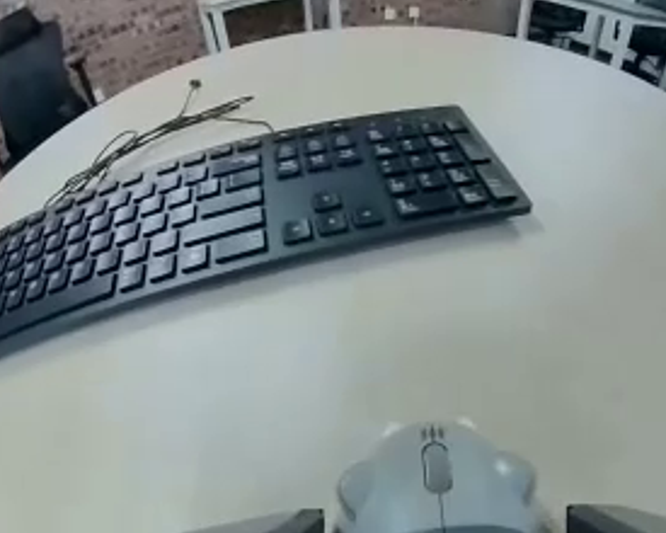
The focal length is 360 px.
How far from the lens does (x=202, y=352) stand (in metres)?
0.16

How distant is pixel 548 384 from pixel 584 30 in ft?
12.40

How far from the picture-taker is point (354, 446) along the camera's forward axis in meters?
0.12

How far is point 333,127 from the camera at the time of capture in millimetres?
256

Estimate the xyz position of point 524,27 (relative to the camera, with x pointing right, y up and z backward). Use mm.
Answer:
(1120, 1619, -2009)

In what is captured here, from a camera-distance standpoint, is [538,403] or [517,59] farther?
[517,59]

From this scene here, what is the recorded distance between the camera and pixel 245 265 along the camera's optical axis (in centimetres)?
18.6

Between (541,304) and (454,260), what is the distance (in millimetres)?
49

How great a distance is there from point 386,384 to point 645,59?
3.97m

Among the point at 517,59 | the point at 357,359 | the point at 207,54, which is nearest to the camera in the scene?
the point at 357,359

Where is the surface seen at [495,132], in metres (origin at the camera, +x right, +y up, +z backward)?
(0.130, 0.118, -0.285)

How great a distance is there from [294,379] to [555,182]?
210 millimetres

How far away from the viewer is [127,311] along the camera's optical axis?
0.19 metres

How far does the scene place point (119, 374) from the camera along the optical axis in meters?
0.17

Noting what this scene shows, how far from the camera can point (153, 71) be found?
2.47m

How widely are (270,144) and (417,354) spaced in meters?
0.18

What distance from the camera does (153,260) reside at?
0.20m

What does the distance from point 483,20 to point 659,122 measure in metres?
3.86

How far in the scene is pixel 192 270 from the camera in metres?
0.19

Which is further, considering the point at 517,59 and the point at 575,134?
the point at 517,59

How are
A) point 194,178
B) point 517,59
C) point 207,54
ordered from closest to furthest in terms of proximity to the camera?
point 194,178
point 517,59
point 207,54

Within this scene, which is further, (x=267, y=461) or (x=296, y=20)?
(x=296, y=20)

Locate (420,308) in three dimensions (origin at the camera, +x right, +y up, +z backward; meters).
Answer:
(0.038, -0.018, -0.159)
